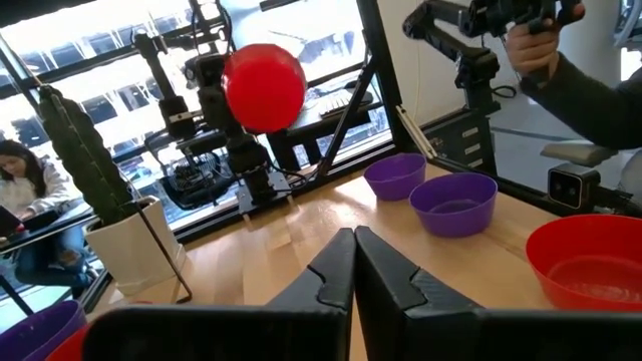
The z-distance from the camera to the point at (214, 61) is 58 centimeters.
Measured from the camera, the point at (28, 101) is 279 centimeters away.
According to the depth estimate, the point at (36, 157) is 236 centimeters from the camera.
